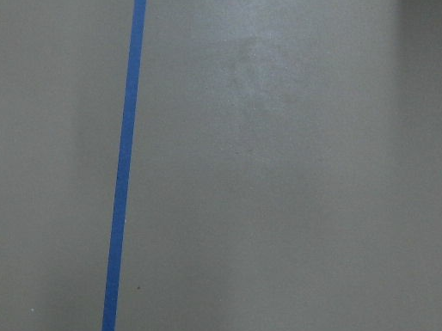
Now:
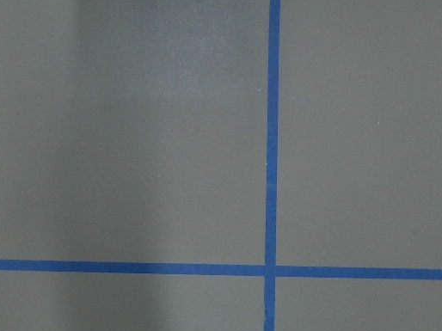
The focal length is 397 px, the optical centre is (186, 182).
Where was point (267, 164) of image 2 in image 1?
out of view
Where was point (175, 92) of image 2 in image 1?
out of view
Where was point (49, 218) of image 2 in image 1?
[367, 321]
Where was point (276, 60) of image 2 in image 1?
out of view
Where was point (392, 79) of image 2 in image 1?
out of view
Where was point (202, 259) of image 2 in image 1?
out of view
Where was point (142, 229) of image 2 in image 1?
out of view
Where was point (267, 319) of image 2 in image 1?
out of view
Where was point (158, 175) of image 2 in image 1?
out of view
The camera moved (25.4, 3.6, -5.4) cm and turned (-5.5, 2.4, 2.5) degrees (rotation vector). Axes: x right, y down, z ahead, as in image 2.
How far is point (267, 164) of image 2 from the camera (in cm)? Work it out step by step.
Match in image 1: out of view, so can't triangulate
Depth by eye ~ 36.7 cm
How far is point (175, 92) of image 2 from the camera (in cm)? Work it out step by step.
Match in image 1: out of view, so can't triangulate
Depth by eye ~ 37.0 cm
